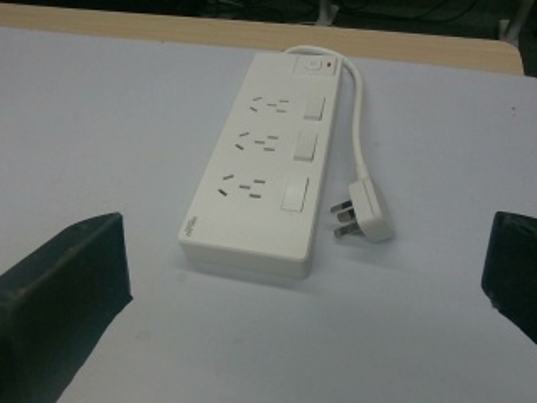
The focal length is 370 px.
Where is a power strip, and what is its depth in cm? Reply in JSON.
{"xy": [247, 230], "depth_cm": 23.4}
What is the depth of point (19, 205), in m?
0.298
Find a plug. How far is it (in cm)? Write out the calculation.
Location: (363, 212)
Edges: (349, 184), (366, 237)
Apparent span = √((366 − 349)² + (237 − 184)²) = 56 px
Physical span ≈ 3.6 cm
Depth = focal length × physical span ÷ apparent span = 370 × 3.6 ÷ 56 = 23.8 cm
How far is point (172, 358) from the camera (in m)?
0.214
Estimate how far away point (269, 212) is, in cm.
24.1
